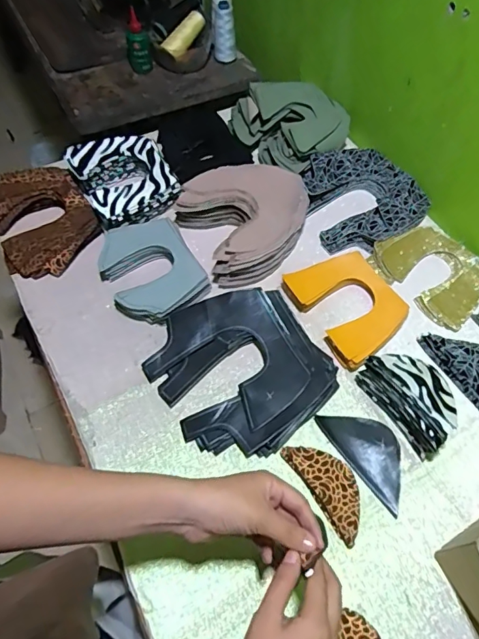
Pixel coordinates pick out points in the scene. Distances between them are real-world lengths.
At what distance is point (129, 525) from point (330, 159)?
589 millimetres

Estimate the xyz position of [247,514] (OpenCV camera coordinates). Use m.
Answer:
(0.009, 0.158, 0.403)

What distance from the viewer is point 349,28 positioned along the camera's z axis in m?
0.702

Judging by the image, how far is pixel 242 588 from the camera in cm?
49.7

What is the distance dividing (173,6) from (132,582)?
1.052 metres

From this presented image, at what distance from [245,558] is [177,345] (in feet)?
0.818

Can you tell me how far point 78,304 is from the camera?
0.673 m

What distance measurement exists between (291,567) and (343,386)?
241 mm

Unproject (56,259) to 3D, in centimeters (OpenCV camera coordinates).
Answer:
(-25.2, -8.8, 67.8)

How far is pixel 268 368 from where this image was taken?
0.582m

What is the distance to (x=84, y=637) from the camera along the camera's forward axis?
0.340 meters

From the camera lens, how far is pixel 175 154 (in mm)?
786

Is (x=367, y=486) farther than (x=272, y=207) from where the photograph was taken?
No

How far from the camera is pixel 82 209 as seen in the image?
0.706m

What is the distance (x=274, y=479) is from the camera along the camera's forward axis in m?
0.434

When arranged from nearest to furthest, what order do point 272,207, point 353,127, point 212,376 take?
point 212,376 < point 272,207 < point 353,127

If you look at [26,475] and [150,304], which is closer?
[26,475]

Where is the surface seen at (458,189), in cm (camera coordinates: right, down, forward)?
(33.7, -20.1, 66.8)

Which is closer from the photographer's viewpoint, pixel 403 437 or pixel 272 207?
pixel 403 437

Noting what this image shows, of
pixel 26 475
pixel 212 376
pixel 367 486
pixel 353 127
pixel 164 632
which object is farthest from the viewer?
pixel 353 127

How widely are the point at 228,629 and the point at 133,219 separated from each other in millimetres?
518

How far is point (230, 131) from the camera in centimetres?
81.7

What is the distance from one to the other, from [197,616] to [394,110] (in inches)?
27.72
